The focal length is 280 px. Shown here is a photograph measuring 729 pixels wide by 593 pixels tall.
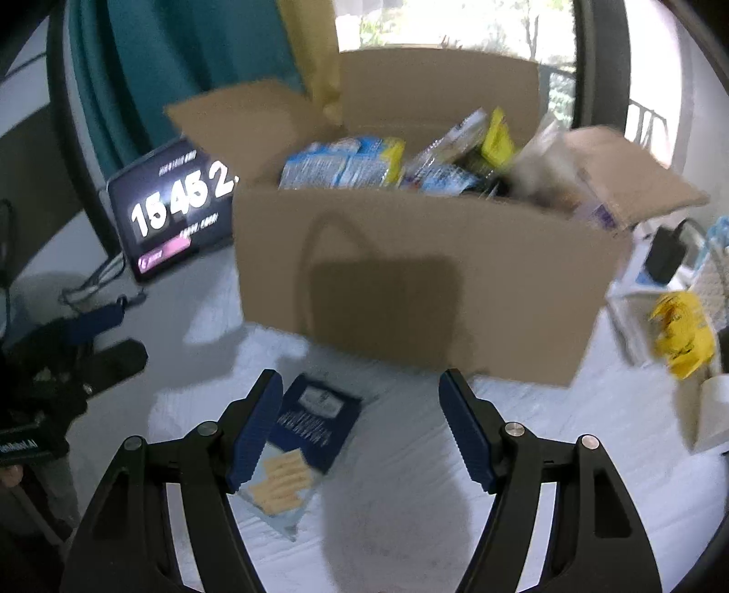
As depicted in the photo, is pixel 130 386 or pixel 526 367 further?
pixel 130 386

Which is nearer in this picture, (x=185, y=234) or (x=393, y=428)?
(x=393, y=428)

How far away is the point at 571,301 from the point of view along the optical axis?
0.444 ft

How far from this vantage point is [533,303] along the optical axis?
14.4 cm

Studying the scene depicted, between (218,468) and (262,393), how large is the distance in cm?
3.5

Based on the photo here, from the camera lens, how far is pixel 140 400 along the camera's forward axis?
0.639ft

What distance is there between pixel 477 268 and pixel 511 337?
0.05 meters

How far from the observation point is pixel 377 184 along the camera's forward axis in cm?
20.6

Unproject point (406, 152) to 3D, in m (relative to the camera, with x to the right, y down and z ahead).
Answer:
(0.060, -0.194, 0.335)

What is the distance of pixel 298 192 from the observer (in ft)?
0.52

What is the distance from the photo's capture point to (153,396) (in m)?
0.20

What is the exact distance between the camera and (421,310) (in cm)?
16.7

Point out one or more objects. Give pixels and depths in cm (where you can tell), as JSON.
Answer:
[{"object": "white roll", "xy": [711, 411]}, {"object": "open cardboard box", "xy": [410, 273], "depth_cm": 15.9}, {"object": "yellow packet", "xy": [684, 338]}, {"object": "dark blue cracker packet", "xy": [315, 424], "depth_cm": 17.0}]

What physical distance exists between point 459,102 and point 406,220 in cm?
25.7

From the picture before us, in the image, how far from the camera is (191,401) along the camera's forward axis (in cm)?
19.7

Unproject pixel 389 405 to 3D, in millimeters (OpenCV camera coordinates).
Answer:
(20, 76, 190)

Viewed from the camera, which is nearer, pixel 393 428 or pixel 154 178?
pixel 393 428

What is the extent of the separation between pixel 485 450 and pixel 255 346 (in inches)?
8.41
